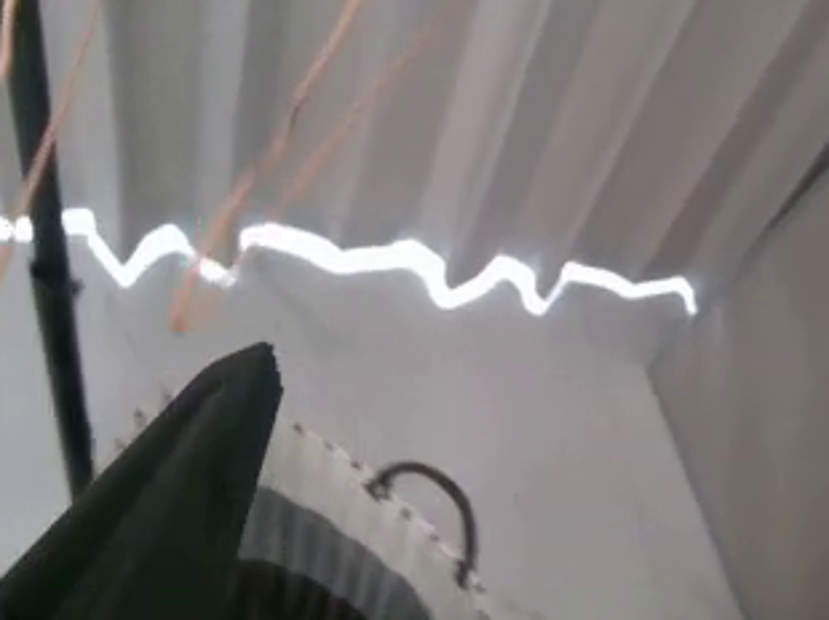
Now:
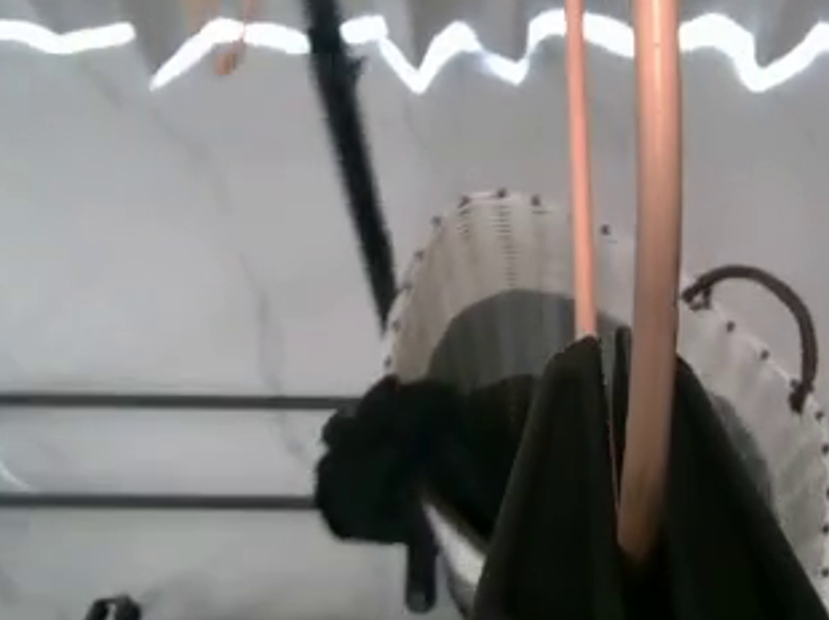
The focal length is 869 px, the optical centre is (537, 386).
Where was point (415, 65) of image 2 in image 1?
[122, 261]
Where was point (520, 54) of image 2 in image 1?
[231, 260]
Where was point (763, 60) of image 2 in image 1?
[452, 282]
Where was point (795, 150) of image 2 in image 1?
[477, 358]
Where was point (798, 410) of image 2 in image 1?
[462, 584]
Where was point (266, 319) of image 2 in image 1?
out of view
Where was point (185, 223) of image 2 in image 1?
out of view
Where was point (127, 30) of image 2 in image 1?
out of view
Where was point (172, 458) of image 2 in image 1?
out of view
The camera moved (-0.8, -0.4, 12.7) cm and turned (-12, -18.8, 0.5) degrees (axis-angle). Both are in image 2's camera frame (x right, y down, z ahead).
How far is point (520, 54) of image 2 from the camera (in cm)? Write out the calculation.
In image 1: (231, 260)
Lens distortion: small
Without the rotation = (231, 260) rotated by (12, 18.8, -0.5) degrees = (519, 79)
Parallax in y = 79 − 54 = 25 px
Pixels from centre = 79 − 386 = -307 px
Depth = (focal length × move down − pixels from centre × move ahead) ÷ parallax = (869 × (-0.4) − (-307) × 12.7) ÷ 25 = (-347.6 − (-3898.9)) ÷ 25 = 3551.3 ÷ 25 = 142.1 cm
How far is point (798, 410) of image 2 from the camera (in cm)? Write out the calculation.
In image 1: (462, 584)
Lens distortion: small
Without the rotation = (462, 584) rotated by (12, 18.8, -0.5) degrees = (752, 399)
Parallax in x = 752 − 798 = -46 px
Pixels from centre = 752 − 537 = 215 px
Depth = (focal length × move right − pixels from centre × move ahead) ÷ parallax = (869 × (-0.8) − 215 × 12.7) ÷ (-46) = (-695.2 − 2730.5) ÷ (-46) = -3425.7 ÷ (-46) = 74.5 cm
